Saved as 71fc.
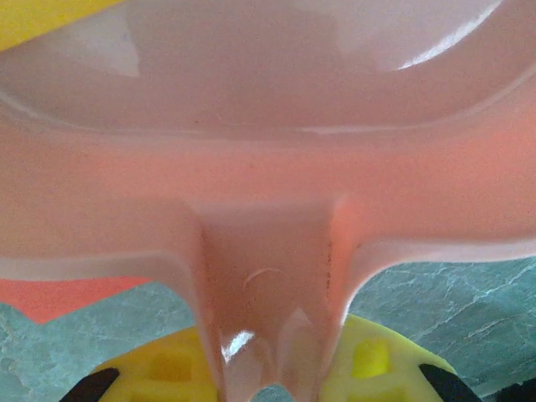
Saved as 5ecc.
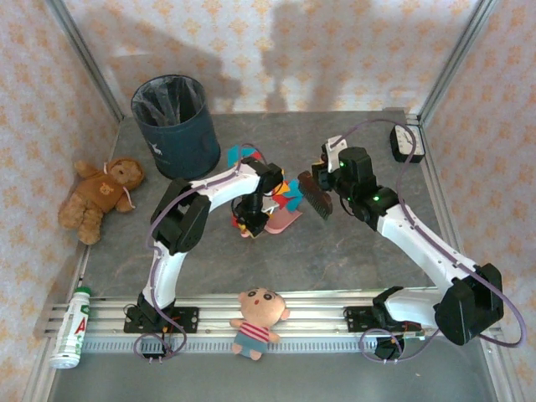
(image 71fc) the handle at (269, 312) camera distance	0.069 meters.
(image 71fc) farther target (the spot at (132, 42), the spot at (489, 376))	The spot at (489, 376).
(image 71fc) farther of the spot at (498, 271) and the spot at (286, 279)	The spot at (498, 271).
